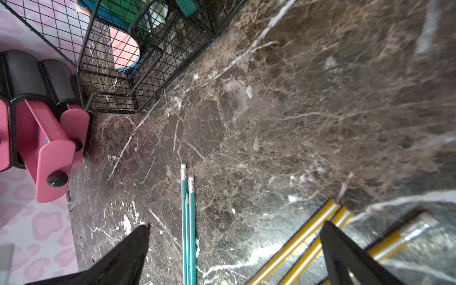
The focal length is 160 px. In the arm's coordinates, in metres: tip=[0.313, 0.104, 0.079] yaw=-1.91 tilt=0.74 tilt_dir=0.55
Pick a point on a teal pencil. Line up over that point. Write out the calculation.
Teal pencil: pixel (192, 244)
Spot straight below the gripper: (274, 199)
Offset right in the image ≈ -0.107 m
Offset up in the image ≈ -0.078 m
Image right, in the arm's axes = (cos(yaw), sin(yaw)) = (cos(-1.91), sin(-1.91)) = (-0.333, -0.943)
Image up, in the arm's axes = (-sin(yaw), cos(yaw)) = (0.943, -0.333)
Move = offset right × image right + offset up × image up = -0.107 × (-0.333, -0.943) + (-0.078) × (0.943, -0.333) = (-0.038, 0.127) m
New position = tip + move = (0.313, 0.104) + (-0.038, 0.127) = (0.275, 0.231) m
Distance to move = √((-0.038)² + 0.127²) = 0.133 m
Lined up before the move (within 0.02 m)? 0.133 ≥ 0.02, so no
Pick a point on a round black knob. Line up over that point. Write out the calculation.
Round black knob: pixel (57, 179)
Spot straight below the gripper: (274, 199)
Offset right in the image ≈ -0.407 m
Offset up in the image ≈ -0.026 m (as if seen from straight overhead; perspective puts the point's pixel above the landing spot)
Image right, in the arm's axes = (cos(yaw), sin(yaw)) = (cos(-1.91), sin(-1.91)) = (-0.333, -0.943)
Image up, in the arm's axes = (-sin(yaw), cos(yaw)) = (0.943, -0.333)
Move = offset right × image right + offset up × image up = -0.407 × (-0.333, -0.943) + (-0.026) × (0.943, -0.333) = (0.111, 0.392) m
New position = tip + move = (0.313, 0.104) + (0.111, 0.392) = (0.424, 0.496) m
Distance to move = √(0.111² + 0.392²) = 0.407 m
Lined up before the move (within 0.02 m)? 0.407 ≥ 0.02, so no
